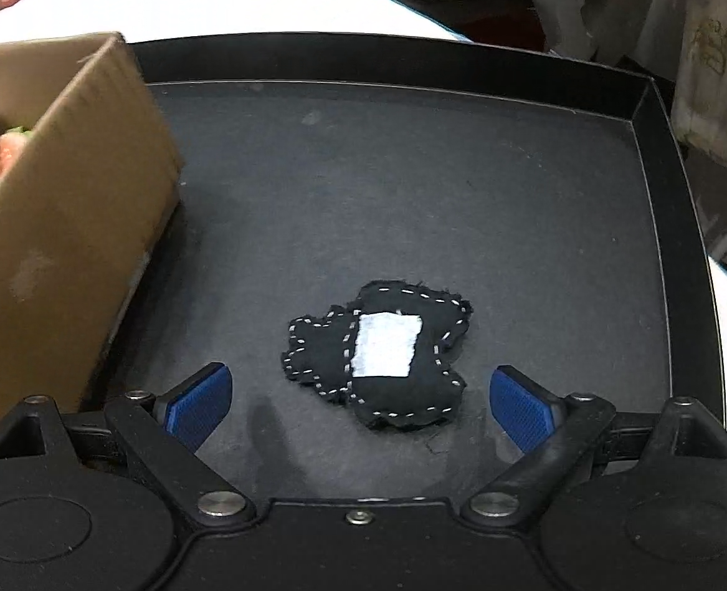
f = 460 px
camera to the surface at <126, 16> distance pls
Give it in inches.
12.6 inches
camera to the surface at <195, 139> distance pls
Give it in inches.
8.8 inches
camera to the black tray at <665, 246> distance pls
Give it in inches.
6.9 inches
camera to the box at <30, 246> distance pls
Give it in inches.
4.3 inches
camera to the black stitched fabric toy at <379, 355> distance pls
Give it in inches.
5.9 inches
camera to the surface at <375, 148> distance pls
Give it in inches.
8.3 inches
